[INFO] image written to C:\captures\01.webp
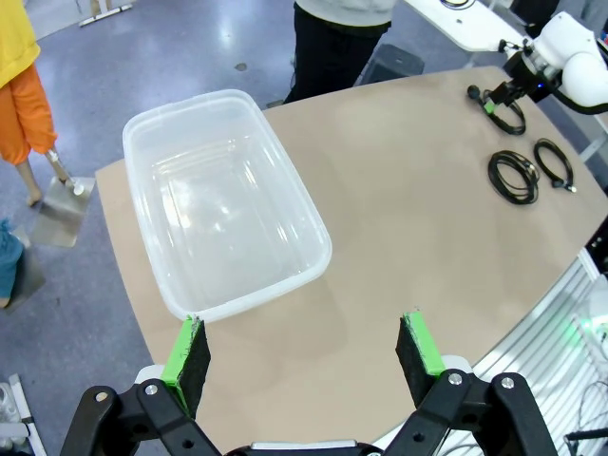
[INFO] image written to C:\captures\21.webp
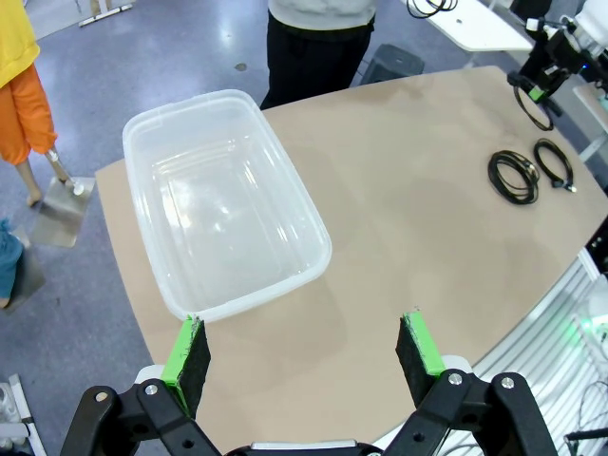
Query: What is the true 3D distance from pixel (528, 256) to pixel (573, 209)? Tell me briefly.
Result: Somewhere around 27.4 centimeters.
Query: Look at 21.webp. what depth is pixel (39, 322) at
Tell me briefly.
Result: It's about 116.4 centimeters away.
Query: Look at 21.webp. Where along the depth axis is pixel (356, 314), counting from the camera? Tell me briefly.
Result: 49.8 centimeters from the camera.
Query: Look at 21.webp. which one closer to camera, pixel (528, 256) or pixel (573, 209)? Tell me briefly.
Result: It's pixel (528, 256).
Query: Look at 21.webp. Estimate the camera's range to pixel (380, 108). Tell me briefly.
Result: Around 70.8 centimeters.
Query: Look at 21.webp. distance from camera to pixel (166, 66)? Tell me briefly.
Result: The camera is 193.7 centimeters from pixel (166, 66).
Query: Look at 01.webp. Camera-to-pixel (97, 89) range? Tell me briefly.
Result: Close to 178.1 centimeters.
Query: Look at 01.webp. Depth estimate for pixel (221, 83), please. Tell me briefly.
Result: It's roughly 192.0 centimeters from the lens.
